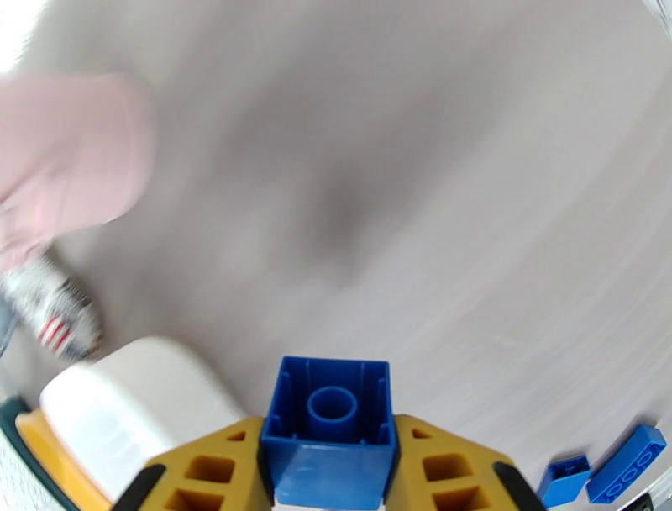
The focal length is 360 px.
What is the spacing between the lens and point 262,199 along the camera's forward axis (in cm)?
15.7

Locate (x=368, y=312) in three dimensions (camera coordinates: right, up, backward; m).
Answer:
(0.016, -0.024, -0.161)

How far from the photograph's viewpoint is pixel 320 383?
0.097m

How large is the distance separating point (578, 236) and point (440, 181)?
2.72 inches

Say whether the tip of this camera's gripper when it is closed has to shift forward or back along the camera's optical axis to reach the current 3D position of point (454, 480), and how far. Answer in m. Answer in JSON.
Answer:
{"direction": "back", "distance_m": 0.033}

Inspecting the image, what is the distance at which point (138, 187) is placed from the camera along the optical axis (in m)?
0.169

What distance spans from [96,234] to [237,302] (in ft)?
0.369

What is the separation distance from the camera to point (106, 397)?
12.6cm

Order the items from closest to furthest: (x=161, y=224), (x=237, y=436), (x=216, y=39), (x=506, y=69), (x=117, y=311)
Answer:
(x=237, y=436) < (x=506, y=69) < (x=216, y=39) < (x=161, y=224) < (x=117, y=311)

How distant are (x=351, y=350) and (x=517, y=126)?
12.7 cm

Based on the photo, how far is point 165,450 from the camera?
0.126 m

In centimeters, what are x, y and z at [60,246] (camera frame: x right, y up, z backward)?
(-20.6, 1.0, -20.5)

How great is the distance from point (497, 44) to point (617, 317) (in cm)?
14.2

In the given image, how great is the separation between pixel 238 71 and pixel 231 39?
19 millimetres

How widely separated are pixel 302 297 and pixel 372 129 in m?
0.082

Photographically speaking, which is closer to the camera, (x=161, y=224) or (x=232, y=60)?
(x=232, y=60)

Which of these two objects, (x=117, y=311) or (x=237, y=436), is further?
(x=117, y=311)

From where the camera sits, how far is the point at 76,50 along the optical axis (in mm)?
156

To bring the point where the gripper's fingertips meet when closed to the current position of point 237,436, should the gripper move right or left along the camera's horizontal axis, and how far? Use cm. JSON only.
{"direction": "left", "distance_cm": 2.6}

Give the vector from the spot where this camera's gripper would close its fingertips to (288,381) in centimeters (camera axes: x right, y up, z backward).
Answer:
(-1.5, 1.6, -0.3)

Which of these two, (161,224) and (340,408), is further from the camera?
(161,224)

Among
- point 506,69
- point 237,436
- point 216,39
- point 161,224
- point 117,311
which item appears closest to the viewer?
point 237,436

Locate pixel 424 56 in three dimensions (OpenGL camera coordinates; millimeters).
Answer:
(37, 83, -123)

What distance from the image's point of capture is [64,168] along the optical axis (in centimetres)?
11.2

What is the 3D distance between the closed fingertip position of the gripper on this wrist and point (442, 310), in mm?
82

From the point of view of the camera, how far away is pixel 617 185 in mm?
116

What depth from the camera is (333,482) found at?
0.242 feet
